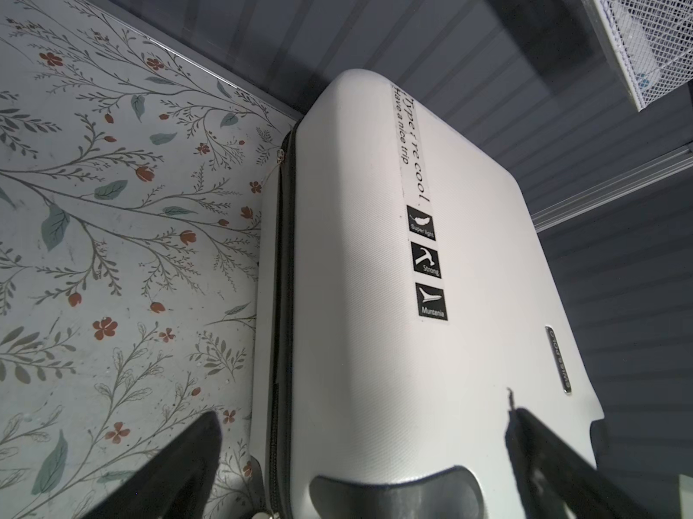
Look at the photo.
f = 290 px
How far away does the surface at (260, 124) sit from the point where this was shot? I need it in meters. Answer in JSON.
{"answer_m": 0.431}
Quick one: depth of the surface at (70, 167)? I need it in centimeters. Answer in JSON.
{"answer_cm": 28.5}
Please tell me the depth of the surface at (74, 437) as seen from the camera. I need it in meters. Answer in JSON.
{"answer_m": 0.229}
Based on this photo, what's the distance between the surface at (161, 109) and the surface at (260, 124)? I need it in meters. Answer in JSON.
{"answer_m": 0.120}
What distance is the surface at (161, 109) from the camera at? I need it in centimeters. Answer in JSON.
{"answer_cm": 35.5}
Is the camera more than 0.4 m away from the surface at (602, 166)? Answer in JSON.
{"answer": true}
